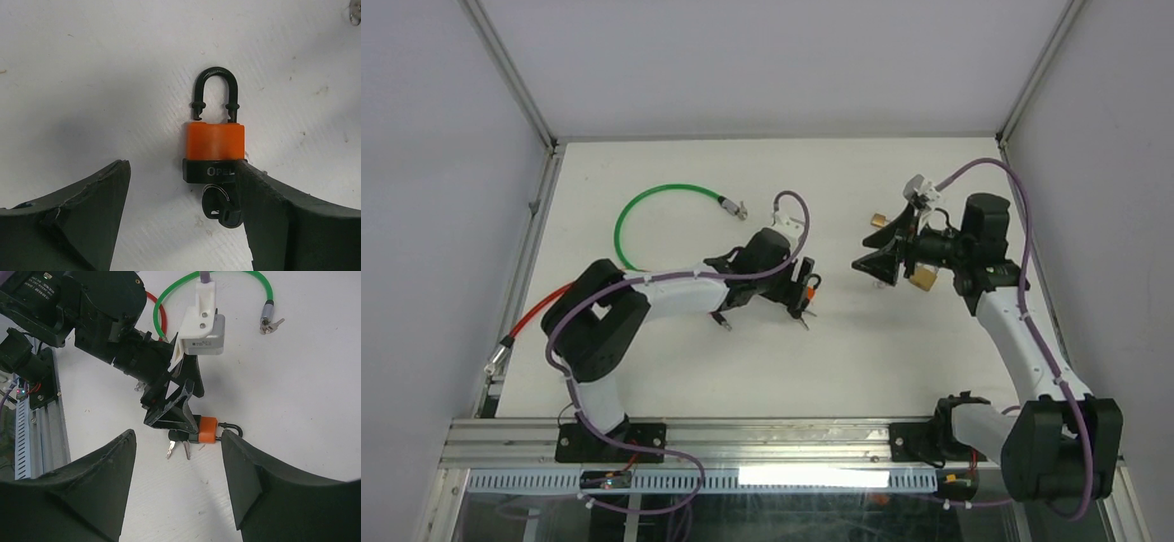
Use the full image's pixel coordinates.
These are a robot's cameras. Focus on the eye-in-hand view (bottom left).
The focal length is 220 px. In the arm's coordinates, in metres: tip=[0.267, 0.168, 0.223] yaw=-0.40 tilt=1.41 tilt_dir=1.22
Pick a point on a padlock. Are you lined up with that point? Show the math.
Padlock: pixel (208, 430)
Spot straight below the gripper: (217, 488)
Offset right in the image ≈ -0.006 m
Offset up in the image ≈ 0.084 m
Image right, in the arm's axes = (cos(yaw), sin(yaw)) = (cos(-0.40), sin(-0.40)) = (0.921, -0.389)
Image up, in the arm's axes = (-sin(yaw), cos(yaw)) = (0.389, 0.921)
Move = offset right * image right + offset up * image up = -0.006 * (0.921, -0.389) + 0.084 * (0.389, 0.921) = (0.027, 0.080) m
Target = tip + move = (0.267, 0.168) + (0.027, 0.080) = (0.294, 0.248) m
Distance to move = sqrt(0.027^2 + 0.080^2) = 0.084 m
Lined up (within 0.02 m)? 0.084 >= 0.02, so no
